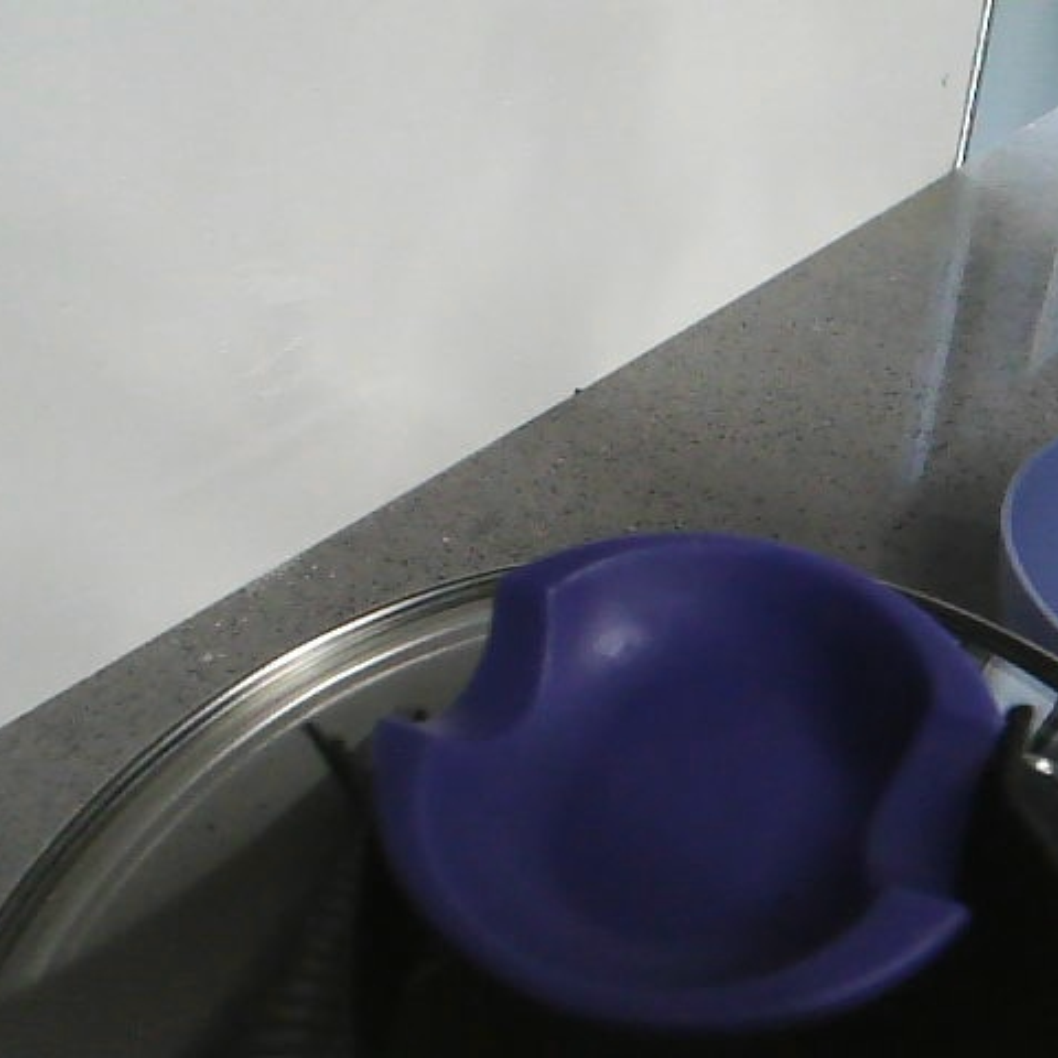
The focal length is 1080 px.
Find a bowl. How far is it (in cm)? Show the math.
Pixel: (686, 805)
Opposite edges: (378, 729), (967, 828)
Span in pixels = √((967 - 378)² + (828 - 729)²) = 597 px
Physical span ≈ 5.6 cm
Distance = focal length · physical span / span in pixels = 1080 · 5.6 / 597 = 10.1 cm
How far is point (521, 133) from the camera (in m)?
0.415
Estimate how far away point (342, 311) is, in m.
0.382
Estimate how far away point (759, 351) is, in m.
0.543
